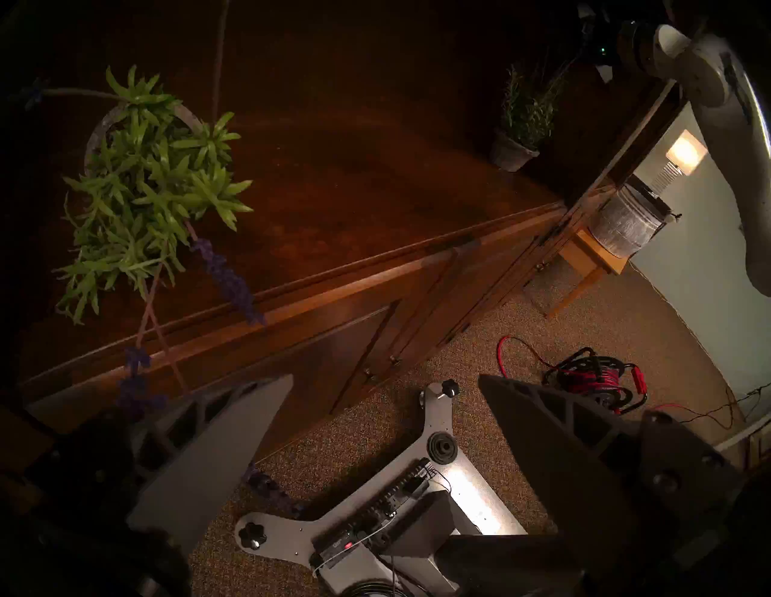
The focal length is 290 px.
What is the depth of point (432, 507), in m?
0.70
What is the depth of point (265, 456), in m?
0.72
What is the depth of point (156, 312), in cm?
18.2
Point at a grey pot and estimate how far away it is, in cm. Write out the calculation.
Pixel: (510, 156)
Opposite edges: (501, 168), (516, 142)
Span in the image = √((516 − 501)² + (168 − 142)²) = 30 px
True span ≈ 5.5 cm
Depth = focal length × true span / span in the image = 290 × 5.5 / 30 = 53.2 cm
